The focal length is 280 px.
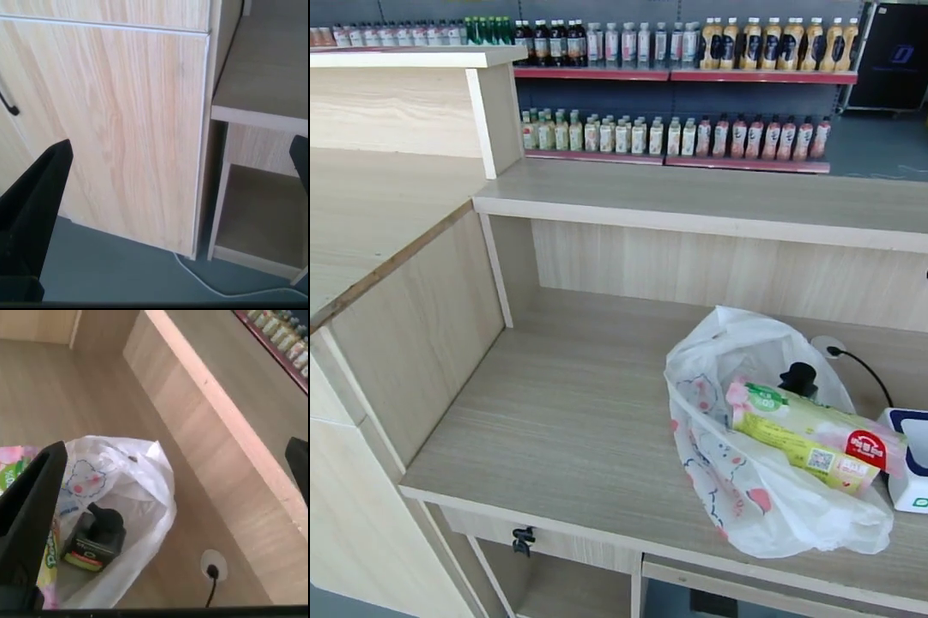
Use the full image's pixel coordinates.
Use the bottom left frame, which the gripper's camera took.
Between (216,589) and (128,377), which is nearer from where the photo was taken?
(216,589)

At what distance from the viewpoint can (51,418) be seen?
514mm

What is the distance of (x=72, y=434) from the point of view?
51.2cm

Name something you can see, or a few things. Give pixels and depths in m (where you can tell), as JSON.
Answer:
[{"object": "bottle", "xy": [94, 537], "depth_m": 0.323}, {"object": "bag", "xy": [128, 481], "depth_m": 0.477}, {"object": "packet", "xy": [8, 477]}]

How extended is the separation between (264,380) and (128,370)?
1.313 ft

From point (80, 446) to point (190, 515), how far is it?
238 millimetres

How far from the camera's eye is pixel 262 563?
0.535 metres

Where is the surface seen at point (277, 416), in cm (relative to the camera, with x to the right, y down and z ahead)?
(13.9, -5.4, 31.2)

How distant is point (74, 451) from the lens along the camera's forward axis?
1.471ft

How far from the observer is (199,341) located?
33.5 cm

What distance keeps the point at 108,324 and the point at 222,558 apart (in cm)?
56.8

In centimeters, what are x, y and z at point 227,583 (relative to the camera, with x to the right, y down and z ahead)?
(12.6, 20.2, 47.2)

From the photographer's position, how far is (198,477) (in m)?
0.584

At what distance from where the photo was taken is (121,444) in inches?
17.87

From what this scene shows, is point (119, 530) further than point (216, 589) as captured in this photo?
No

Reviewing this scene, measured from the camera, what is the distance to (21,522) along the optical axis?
79mm

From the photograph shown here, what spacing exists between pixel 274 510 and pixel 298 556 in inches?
3.35
